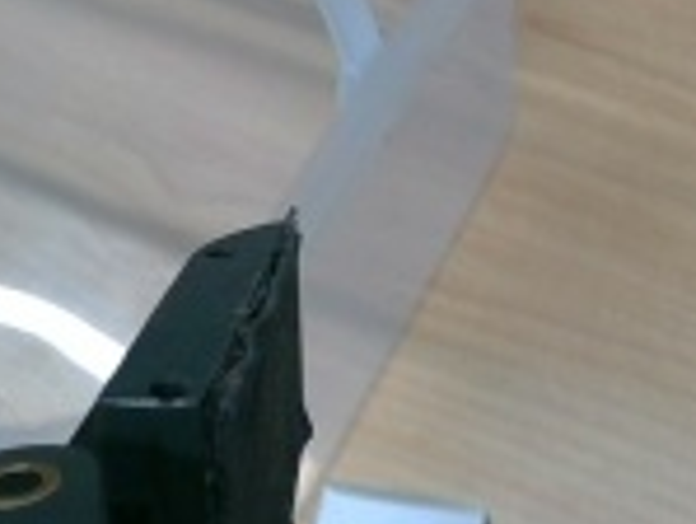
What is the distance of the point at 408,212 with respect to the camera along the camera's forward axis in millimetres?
263

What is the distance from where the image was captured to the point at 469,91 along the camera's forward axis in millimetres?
272

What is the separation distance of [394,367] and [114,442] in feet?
0.675

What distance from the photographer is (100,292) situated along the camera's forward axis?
0.304m

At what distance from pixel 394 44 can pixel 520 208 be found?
0.106 metres

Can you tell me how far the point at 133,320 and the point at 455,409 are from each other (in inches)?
3.79

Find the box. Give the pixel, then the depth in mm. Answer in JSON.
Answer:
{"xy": [39, 67], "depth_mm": 353}

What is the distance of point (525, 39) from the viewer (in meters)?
0.326

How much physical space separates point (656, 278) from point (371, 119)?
0.392 ft

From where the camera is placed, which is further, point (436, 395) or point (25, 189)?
point (25, 189)

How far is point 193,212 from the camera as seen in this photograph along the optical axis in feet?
1.024

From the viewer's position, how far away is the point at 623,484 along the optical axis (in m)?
0.250

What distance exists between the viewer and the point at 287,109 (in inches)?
12.85

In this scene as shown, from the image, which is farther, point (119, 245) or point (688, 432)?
point (119, 245)

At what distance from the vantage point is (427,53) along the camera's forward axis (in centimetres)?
20.5

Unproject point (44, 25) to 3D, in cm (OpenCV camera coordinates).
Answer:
(-10.5, -8.3, 36.3)

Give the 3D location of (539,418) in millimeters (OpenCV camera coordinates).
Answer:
(50, 41, 262)

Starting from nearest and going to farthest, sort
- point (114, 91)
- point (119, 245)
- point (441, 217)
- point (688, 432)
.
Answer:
point (688, 432) < point (441, 217) < point (119, 245) < point (114, 91)
